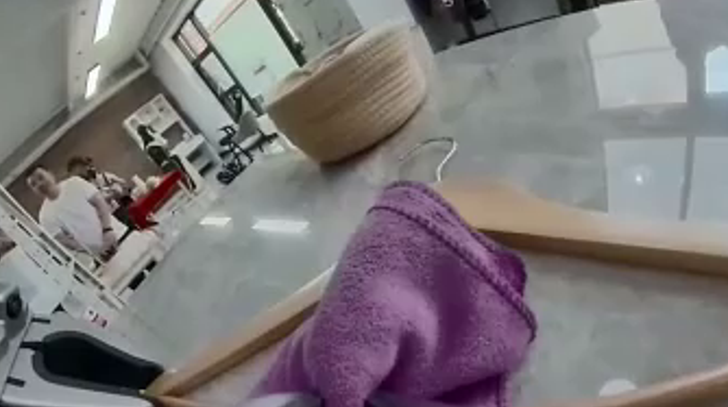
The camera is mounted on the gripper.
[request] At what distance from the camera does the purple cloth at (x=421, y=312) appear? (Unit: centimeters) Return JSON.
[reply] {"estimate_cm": 10.2}
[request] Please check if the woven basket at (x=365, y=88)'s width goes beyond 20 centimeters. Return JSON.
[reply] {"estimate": false}
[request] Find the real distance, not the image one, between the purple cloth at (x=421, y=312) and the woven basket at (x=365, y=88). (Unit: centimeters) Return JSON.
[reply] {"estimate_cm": 25.9}
